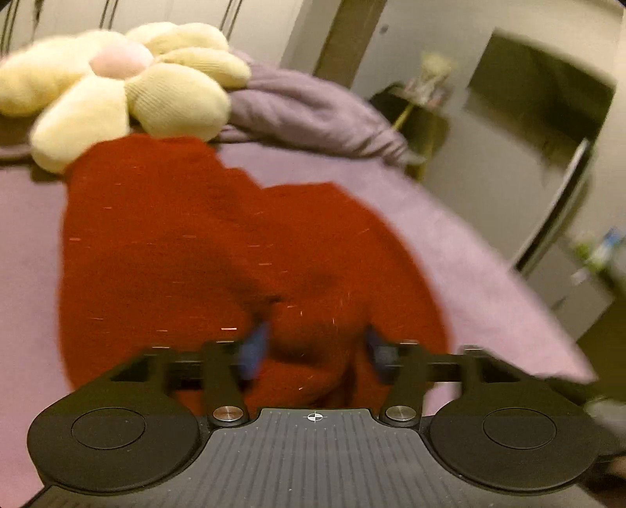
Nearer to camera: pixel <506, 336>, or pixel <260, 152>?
pixel <506, 336>

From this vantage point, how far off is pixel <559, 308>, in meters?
1.100 metres

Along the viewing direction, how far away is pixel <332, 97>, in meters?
0.567 metres

